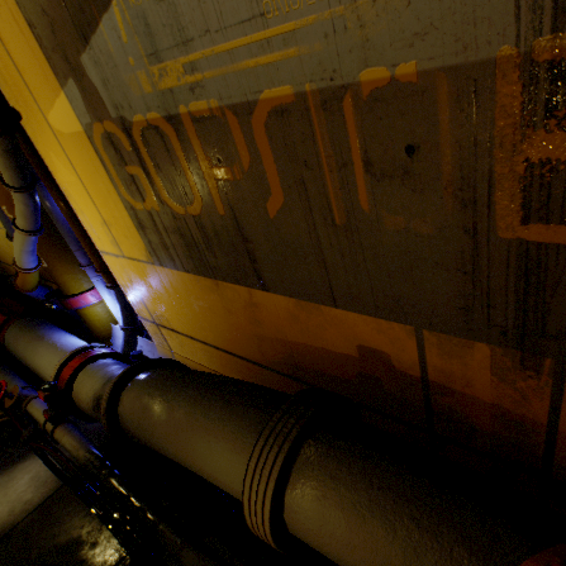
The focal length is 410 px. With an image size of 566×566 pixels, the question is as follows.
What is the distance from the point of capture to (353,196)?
223 cm

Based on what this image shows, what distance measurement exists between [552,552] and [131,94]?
3.63 m

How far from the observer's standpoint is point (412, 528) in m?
1.74

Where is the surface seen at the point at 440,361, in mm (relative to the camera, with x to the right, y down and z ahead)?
(1002, 503, 2473)

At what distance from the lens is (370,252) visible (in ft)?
7.77

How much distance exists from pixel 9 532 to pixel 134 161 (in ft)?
13.8

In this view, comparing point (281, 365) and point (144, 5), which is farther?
point (281, 365)

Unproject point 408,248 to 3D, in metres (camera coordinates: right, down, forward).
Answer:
(0.69, -0.18, 2.17)

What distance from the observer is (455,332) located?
7.43 feet

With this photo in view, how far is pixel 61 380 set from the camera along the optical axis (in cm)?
531

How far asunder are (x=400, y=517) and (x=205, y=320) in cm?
310

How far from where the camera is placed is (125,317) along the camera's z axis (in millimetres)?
6291

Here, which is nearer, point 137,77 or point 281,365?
point 137,77

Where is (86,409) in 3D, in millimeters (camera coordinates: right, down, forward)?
(-2329, 1537, 4970)

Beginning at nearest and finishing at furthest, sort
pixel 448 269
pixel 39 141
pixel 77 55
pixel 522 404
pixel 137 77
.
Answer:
pixel 448 269
pixel 522 404
pixel 137 77
pixel 77 55
pixel 39 141

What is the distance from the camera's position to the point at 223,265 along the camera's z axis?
3.56 meters

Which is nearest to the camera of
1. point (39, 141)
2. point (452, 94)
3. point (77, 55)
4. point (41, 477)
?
point (452, 94)

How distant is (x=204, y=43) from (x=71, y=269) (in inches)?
203

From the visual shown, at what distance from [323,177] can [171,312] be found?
3242 mm

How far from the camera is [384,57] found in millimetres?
1736

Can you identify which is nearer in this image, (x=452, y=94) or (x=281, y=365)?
(x=452, y=94)

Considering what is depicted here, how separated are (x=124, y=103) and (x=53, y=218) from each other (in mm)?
3448

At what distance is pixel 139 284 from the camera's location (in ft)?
16.8
